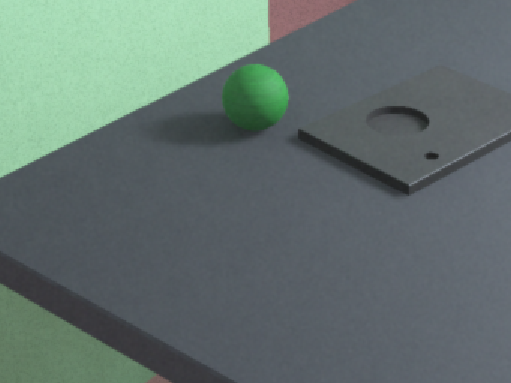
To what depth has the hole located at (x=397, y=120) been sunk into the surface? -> approx. 7 millimetres
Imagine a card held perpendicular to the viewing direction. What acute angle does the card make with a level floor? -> approx. 58 degrees
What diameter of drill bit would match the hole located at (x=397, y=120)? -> approx. 52 millimetres
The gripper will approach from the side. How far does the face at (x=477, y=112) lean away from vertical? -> approx. 90 degrees
